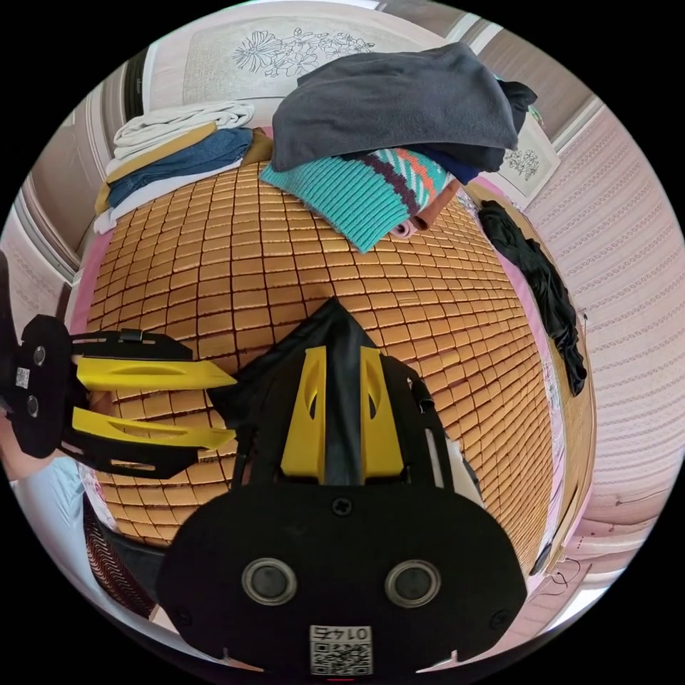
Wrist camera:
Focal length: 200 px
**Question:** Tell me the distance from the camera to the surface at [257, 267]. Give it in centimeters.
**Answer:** 21.2

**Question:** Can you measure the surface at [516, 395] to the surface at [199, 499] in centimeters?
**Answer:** 50.9

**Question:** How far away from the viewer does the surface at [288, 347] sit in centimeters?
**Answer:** 19.5

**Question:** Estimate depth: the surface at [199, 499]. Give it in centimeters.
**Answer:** 13.2

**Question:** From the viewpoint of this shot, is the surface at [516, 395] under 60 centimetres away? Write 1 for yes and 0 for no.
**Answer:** 1

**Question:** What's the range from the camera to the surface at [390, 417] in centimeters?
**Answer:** 7.5

